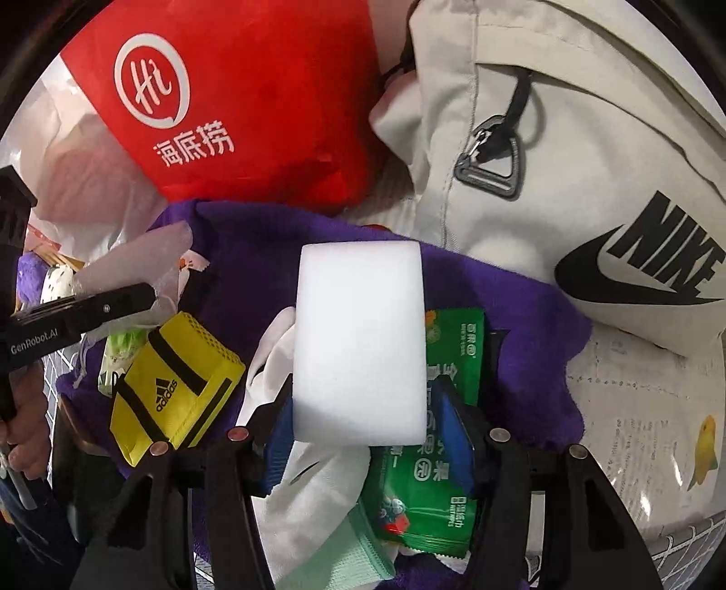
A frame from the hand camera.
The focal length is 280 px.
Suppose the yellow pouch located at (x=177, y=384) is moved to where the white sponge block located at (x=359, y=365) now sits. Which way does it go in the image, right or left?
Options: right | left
right
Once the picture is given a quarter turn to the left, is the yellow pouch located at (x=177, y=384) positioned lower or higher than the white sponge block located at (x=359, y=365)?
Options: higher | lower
lower
